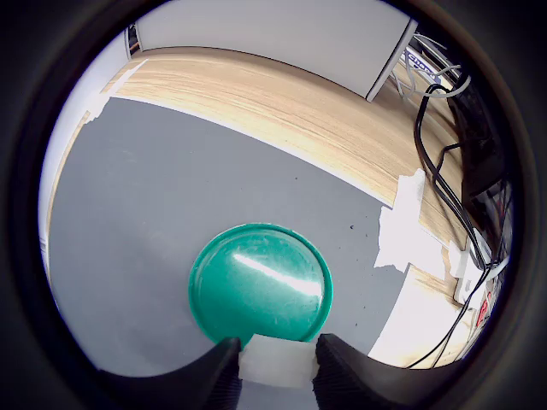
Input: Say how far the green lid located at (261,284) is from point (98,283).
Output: Approx. 14.0 cm.
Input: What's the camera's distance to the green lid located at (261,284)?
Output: Approx. 13.7 cm.
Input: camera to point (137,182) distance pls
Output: Approx. 14.9 cm.
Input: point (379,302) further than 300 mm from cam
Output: No.
